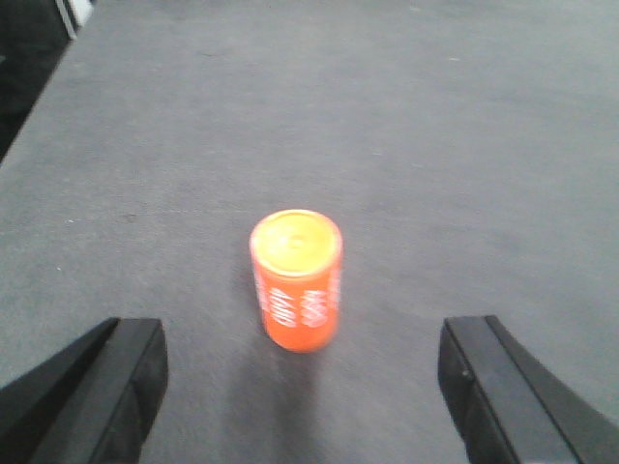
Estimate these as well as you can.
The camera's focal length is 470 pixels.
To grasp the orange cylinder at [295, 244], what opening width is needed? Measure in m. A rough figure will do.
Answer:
roughly 0.05 meters
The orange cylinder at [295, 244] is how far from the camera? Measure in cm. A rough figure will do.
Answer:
roughly 25 centimeters
